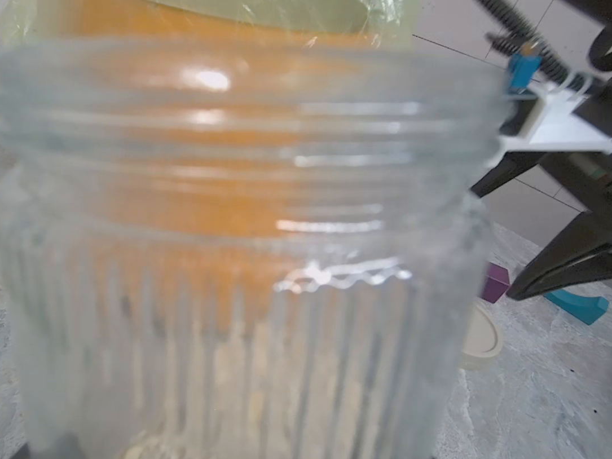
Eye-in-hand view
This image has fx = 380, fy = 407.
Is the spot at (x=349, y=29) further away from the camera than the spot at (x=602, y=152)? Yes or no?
No.

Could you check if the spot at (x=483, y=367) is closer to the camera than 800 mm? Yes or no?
Yes.

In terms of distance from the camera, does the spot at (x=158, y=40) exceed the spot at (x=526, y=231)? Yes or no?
No.

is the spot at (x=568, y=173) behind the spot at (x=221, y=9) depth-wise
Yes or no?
Yes.

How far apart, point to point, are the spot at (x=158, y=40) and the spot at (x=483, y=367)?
~384 mm.

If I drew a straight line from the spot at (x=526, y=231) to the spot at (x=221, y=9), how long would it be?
~626 mm.

